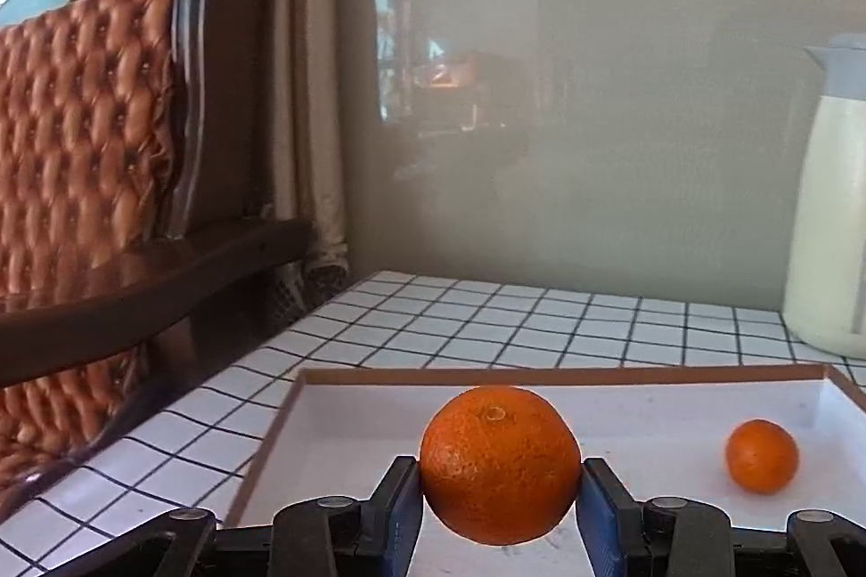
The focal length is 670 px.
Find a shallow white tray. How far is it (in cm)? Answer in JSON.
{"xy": [662, 427], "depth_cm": 39.0}
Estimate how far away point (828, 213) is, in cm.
49.4
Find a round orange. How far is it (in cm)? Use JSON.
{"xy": [499, 459], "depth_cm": 13.4}
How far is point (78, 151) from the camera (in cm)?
58.7
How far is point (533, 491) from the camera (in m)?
0.133
